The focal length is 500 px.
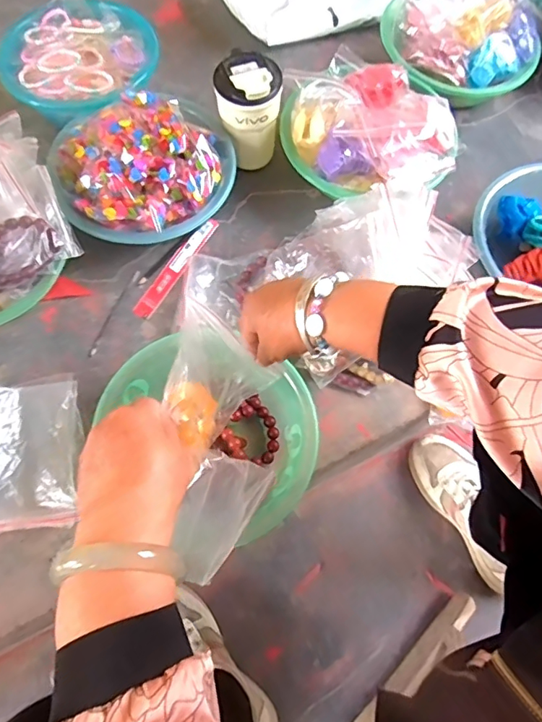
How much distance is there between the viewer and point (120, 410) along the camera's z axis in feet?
1.039

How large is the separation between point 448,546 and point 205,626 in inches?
14.51

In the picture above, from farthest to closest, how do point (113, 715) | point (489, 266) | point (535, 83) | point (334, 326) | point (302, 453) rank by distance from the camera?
1. point (535, 83)
2. point (489, 266)
3. point (302, 453)
4. point (334, 326)
5. point (113, 715)

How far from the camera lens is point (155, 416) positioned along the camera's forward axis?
0.328m

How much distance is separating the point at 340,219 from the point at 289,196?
166 millimetres

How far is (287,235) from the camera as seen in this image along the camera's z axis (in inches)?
27.98

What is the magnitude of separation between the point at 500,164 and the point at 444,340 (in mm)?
609

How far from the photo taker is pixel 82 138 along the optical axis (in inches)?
25.17

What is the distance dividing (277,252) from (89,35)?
1.534 ft

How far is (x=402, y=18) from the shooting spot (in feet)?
2.535

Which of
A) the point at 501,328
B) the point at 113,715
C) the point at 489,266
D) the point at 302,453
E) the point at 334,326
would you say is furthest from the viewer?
the point at 489,266

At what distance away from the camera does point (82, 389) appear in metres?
0.616

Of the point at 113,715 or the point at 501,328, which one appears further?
the point at 501,328

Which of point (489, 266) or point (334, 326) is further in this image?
point (489, 266)

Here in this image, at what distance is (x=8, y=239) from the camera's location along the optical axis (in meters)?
0.584

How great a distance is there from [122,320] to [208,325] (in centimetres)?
22.7

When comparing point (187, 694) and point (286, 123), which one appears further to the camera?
point (286, 123)

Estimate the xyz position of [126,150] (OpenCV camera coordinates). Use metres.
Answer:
(-0.178, -0.259, 0.609)

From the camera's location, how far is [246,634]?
704mm

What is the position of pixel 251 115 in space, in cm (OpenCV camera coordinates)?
(-2.5, -31.5, 63.6)

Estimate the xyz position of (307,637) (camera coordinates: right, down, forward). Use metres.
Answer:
(0.051, 0.390, 0.697)

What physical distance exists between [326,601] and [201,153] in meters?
0.642

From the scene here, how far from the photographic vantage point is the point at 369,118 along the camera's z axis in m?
0.660
